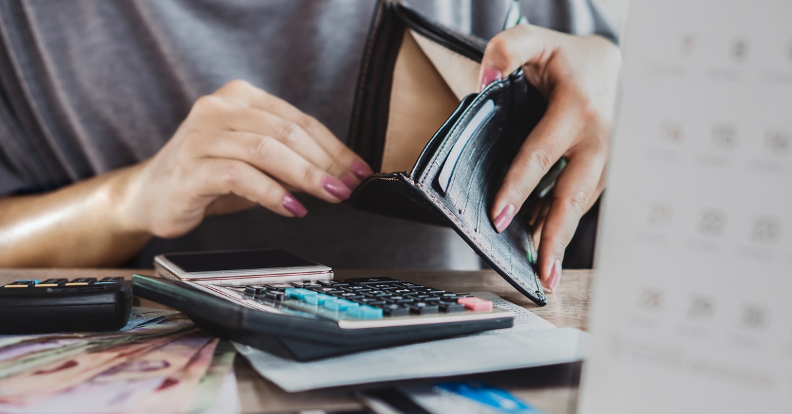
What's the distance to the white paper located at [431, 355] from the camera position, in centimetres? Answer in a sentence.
Seen from the camera, the white paper located at [431, 355] lies at a depth of 31.8 centimetres.
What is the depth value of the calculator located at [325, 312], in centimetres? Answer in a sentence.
In this image, the depth of the calculator located at [325, 312] is roughly 32.5 centimetres.
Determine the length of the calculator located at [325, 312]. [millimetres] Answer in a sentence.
The real-world length of the calculator located at [325, 312] comes to approximately 171 millimetres.
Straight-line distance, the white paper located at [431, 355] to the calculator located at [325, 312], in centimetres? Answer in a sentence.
The direct distance between the white paper located at [431, 355] and the calculator located at [325, 312] works out to 5.1 centimetres.
